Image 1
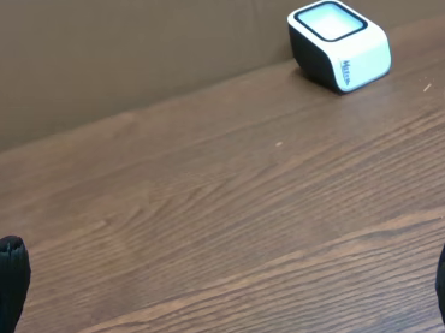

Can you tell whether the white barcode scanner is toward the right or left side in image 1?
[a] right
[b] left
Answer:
a
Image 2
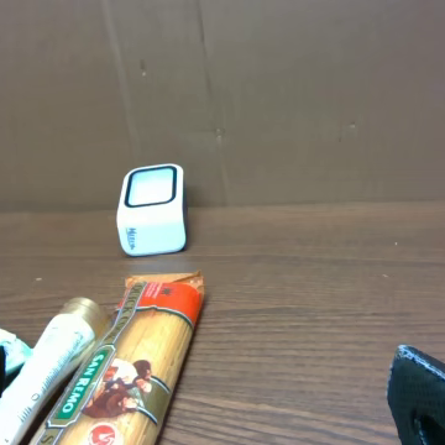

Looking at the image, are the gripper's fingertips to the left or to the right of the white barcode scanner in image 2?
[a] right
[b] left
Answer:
a
